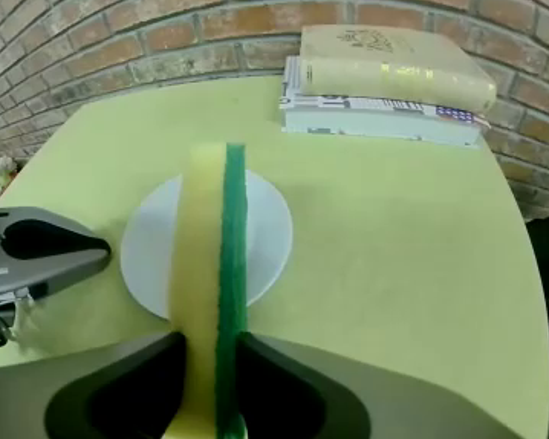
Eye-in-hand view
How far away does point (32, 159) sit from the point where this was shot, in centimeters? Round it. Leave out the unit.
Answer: 31
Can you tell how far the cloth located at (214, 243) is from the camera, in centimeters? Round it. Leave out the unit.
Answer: 11
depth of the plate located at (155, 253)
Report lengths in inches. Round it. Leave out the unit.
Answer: 7
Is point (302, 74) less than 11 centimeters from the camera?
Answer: No.
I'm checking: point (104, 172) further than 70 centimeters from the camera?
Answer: No.
